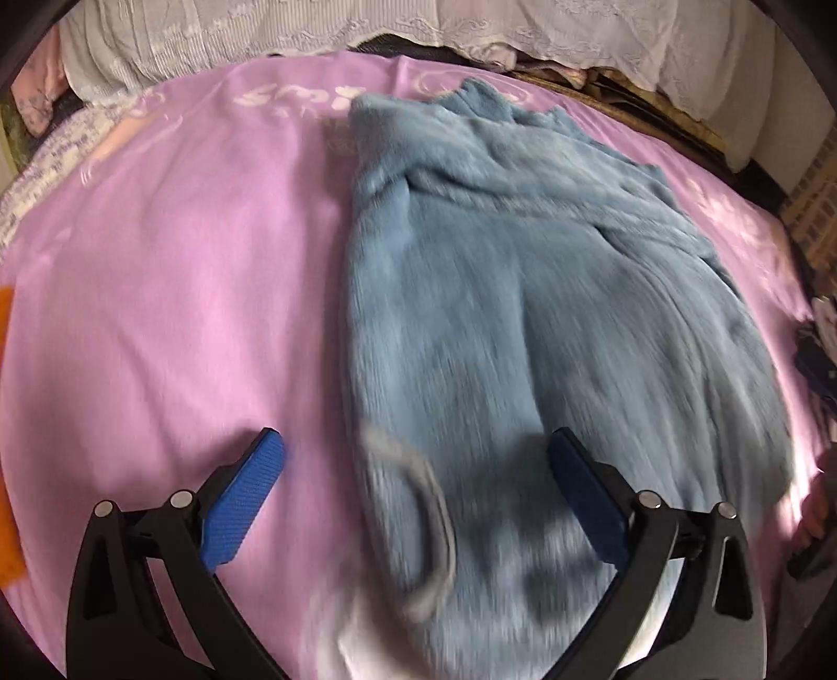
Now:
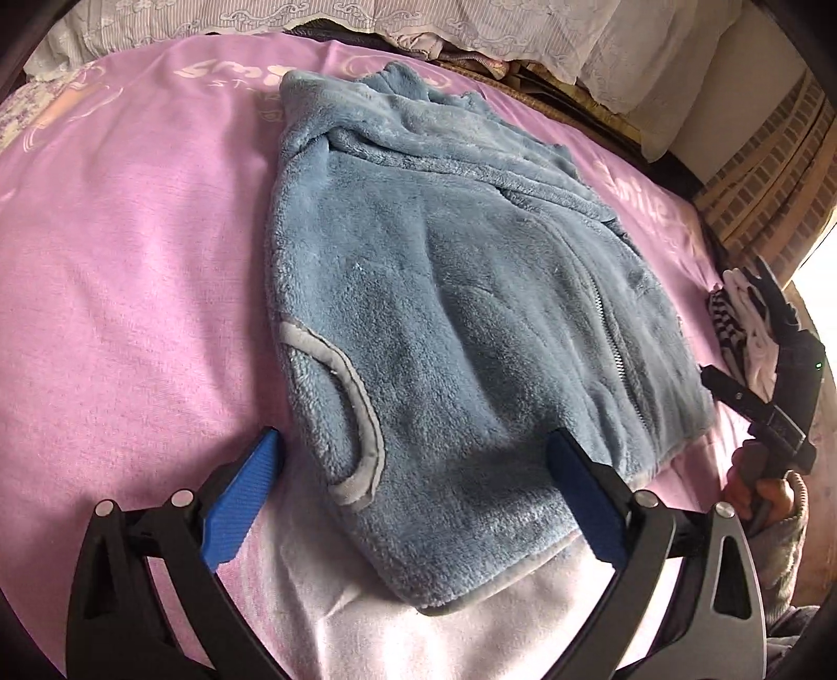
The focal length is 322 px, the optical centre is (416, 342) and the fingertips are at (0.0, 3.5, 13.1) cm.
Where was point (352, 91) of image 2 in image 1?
[430, 117]
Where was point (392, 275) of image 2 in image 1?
[483, 363]
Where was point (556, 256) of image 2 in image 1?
[661, 319]
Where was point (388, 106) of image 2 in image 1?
[471, 132]
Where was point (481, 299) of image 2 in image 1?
[577, 391]
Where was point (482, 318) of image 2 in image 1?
[578, 413]
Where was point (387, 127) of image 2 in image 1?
[473, 164]
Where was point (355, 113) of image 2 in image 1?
[435, 150]
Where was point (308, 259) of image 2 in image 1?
[389, 341]
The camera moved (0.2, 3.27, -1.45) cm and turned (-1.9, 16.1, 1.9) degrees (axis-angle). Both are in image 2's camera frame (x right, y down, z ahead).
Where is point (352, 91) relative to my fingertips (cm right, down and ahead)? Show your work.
Same point in image 1: (430, 117)
Lens distortion: too large to triangulate
Estimated depth ≈ 19.6 cm
Right of the camera ≈ -5.1 cm
Down from the camera ≈ -20.2 cm
Offset = (right, down, depth) - fingertips = (-5.1, -20.2, 19.6) - (0.0, 3.5, 13.1) = (-5.1, -23.7, 6.5) cm
Between the fingers? no
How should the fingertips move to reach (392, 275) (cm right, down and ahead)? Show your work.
Same point in image 1: (483, 363)
Lens distortion: small
Without the rotation = (483, 363) rotated by (1.9, -16.1, -1.9) degrees = (392, 351)
Parallax in y = 351 - 275 = 76 px
Pixels from centre = 351 - 342 = 9 px
Depth = (focal length * move down - pixels from centre * move ahead) / parallax = (322 * 3.27 - 9 * (-1.45)) / 76 = (1052.94 - (-13.05)) / 76 = 1065.99 / 76 = 14.0 cm
Right of the camera = (x - centre x) * depth / focal length = (392 - 416) * 14.0 / 322 = -1.0 cm
Down from the camera = (y - centre y) * depth / focal length = (275 - 342) * 14.0 / 322 = -2.9 cm
Offset = (right, down, depth) - fingertips = (-1.0, -2.9, 14.0) - (0.0, 3.5, 13.1) = (-1.0, -6.4, 0.9) cm
Between the fingers? no
